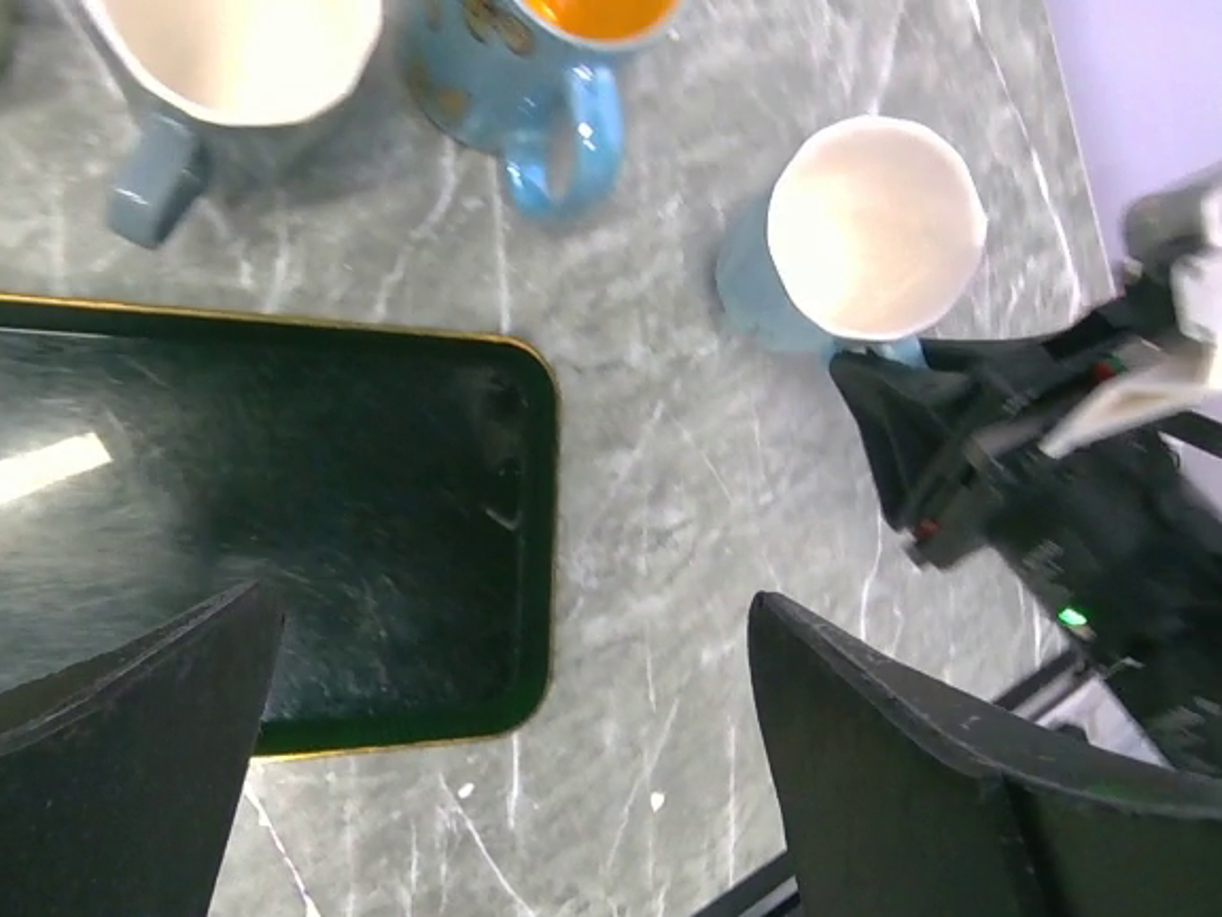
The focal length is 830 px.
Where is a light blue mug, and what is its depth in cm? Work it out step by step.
Pixel: (856, 255)
Opposite edges: (771, 192), (956, 300)
Size in the image = √((956 - 771)² + (300 - 192)²) = 214 px
True size ≈ 8.3 cm
Distance from the camera = focal length · true size / size in the image = 830 · 8.3 / 214 = 32.2 cm
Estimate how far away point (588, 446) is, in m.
0.41
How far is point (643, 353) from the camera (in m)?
0.42
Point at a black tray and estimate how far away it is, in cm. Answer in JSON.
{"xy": [361, 468], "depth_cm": 36.9}
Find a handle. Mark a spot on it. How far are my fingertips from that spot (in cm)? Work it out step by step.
Where the fingertips would meet: pixel (511, 605), depth ≈ 14.9 cm
Handle: pixel (162, 177), depth ≈ 24.6 cm
Ahead = object depth - fingertip depth = 24.6 - 14.9 = 9.7 cm
Right of the fingertips ≈ -10.8 cm
Down from the fingertips ≈ -11.6 cm
Distance = √(ahead² + right² + down²) = √(9.7² + (-10.8)² + (-11.6)²) = 18.6 cm
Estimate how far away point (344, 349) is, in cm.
36.1
